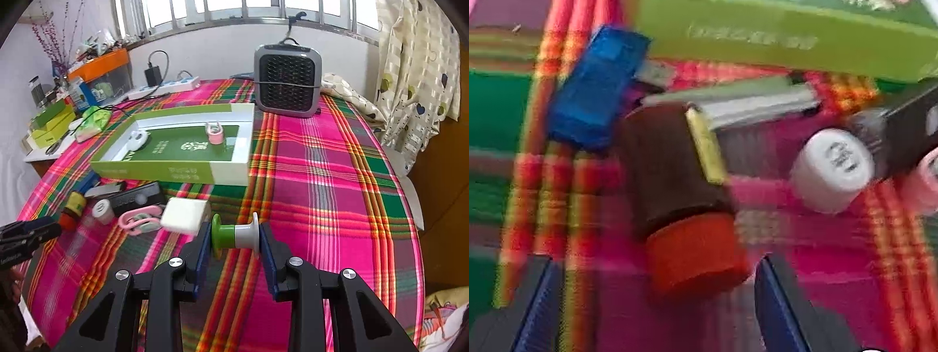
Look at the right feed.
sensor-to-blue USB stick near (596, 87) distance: 17.3cm
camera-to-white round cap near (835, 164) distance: 16.8cm
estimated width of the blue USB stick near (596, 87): 2.3cm
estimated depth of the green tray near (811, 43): 20.8cm
